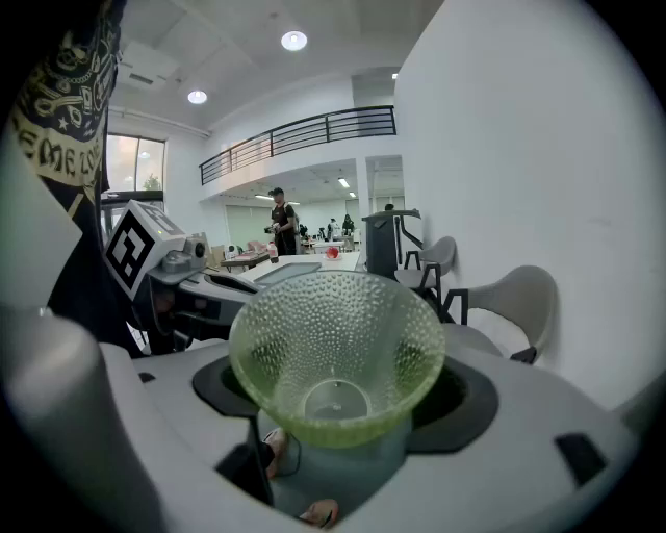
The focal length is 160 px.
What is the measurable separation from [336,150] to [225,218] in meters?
5.030

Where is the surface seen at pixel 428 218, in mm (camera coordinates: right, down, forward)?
(1137, -553, 1788)

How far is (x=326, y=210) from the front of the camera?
6.433 meters

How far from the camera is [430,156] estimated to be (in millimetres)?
1433

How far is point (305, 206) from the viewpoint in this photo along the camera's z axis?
6.597 m

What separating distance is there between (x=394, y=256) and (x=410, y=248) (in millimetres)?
223

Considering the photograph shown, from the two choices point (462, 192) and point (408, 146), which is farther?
point (408, 146)

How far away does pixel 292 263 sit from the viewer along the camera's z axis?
0.990 m

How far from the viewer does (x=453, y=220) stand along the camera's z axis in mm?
1176

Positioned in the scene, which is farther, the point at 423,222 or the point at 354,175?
the point at 354,175

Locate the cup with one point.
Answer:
(335, 354)

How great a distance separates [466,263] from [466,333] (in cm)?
62.7

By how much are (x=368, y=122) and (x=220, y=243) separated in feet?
20.310

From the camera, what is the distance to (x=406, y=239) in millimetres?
1763

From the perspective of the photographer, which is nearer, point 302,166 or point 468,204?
point 468,204

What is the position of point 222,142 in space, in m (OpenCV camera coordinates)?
(-3.831, -3.979, 3.752)

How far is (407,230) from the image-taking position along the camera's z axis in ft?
5.566

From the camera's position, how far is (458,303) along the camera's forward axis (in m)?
1.121
